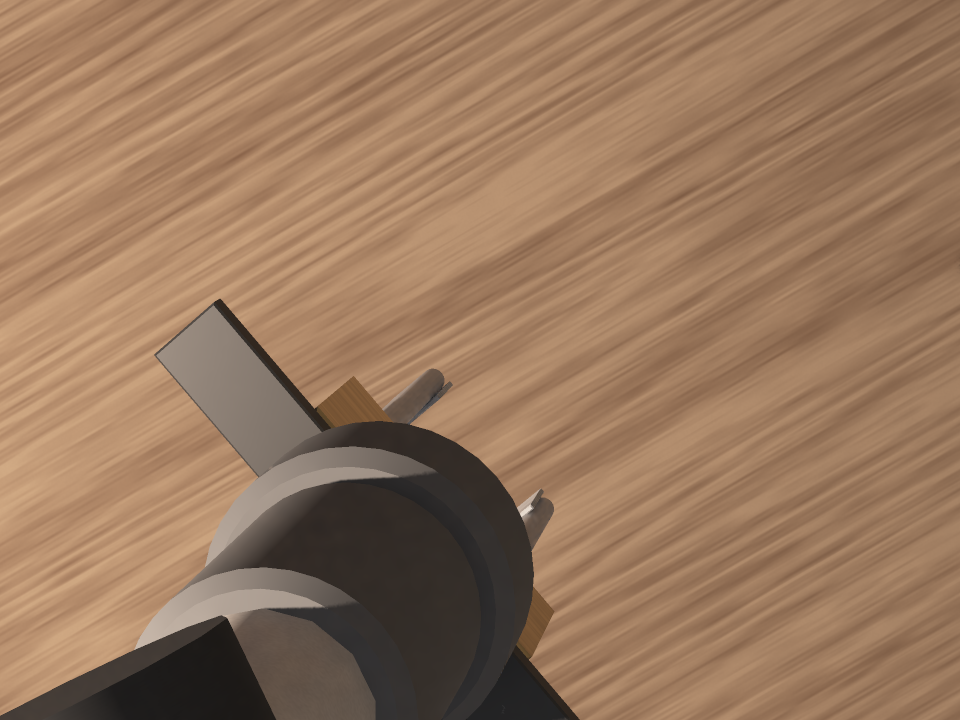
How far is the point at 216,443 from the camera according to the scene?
894mm

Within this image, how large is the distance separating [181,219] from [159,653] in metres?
0.532

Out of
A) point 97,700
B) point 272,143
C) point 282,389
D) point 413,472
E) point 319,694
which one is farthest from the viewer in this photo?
point 272,143

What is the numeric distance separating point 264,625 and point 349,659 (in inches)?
0.64

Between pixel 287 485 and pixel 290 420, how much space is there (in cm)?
3.5

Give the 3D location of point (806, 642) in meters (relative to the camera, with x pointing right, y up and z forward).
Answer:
(0.113, -0.098, 0.892)

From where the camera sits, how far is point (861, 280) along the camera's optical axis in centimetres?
88.8

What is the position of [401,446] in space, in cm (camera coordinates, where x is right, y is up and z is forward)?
(-1.6, -1.8, 52.2)

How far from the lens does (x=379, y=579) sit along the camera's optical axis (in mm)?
459

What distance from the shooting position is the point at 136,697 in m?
0.355

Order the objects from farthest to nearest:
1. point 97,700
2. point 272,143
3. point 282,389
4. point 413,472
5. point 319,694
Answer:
point 272,143
point 282,389
point 413,472
point 319,694
point 97,700

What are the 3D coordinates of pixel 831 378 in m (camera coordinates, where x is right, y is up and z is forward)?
(0.122, -0.006, 0.889)

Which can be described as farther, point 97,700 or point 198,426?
point 198,426

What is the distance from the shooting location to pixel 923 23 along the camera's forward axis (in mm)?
885

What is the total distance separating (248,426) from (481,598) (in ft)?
0.232

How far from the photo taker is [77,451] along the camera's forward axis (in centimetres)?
89.4

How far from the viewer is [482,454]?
0.892m

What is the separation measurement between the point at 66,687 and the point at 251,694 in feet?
0.116

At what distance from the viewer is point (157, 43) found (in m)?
0.890

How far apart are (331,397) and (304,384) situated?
0.327m

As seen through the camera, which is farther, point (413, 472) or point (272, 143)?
point (272, 143)

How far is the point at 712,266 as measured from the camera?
0.889 meters

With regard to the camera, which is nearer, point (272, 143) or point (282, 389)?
point (282, 389)
